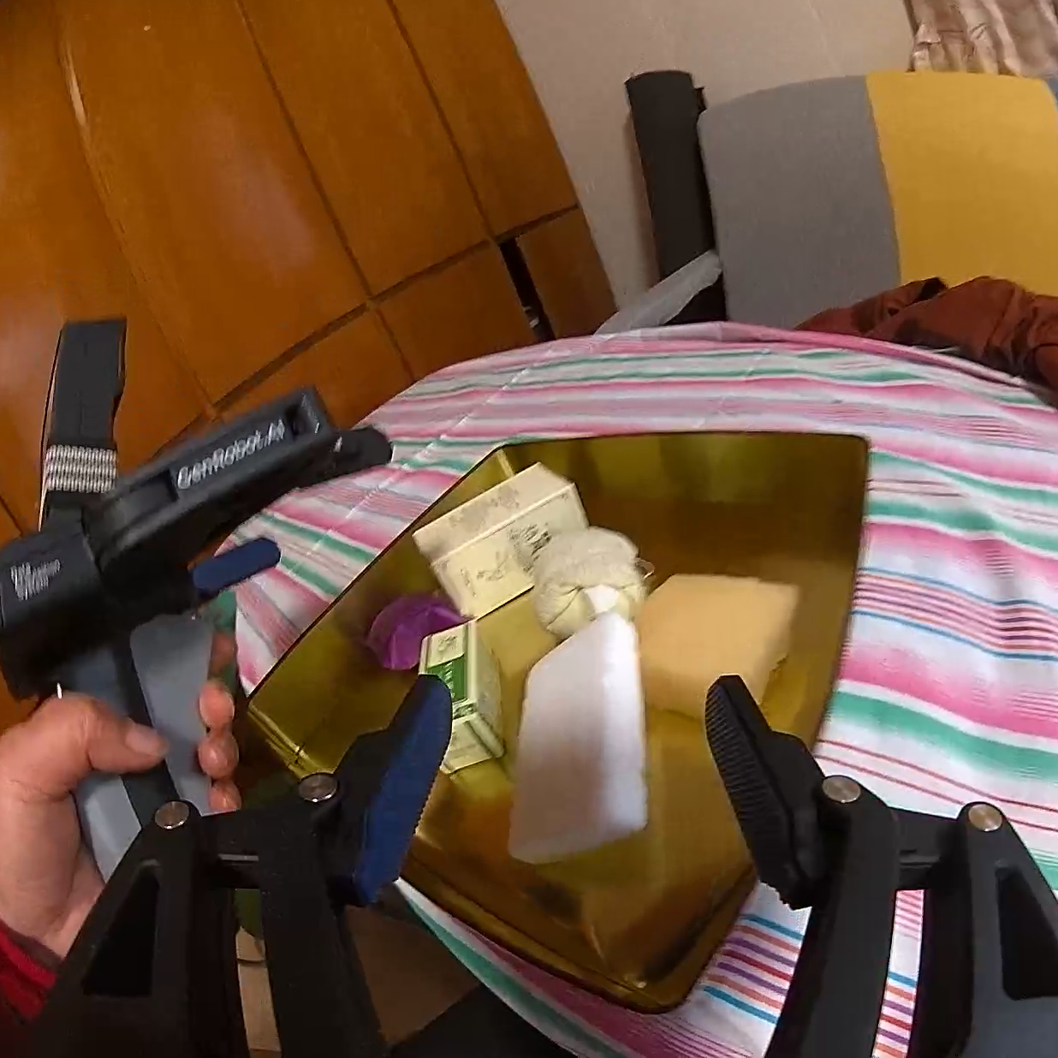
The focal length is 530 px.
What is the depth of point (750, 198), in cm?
83.2
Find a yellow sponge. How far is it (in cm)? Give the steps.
Pixel: (700, 627)
Opposite edges: (696, 718), (723, 576)
Size in the image = sqrt((723 - 696)^2 + (718 - 576)^2) = 145 px
Physical size: about 6.3 cm
Distance from the camera = focal length * physical size / size in the image = 530 * 6.3 / 145 = 23.0 cm
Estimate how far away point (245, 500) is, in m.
0.131
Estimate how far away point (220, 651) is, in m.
0.149
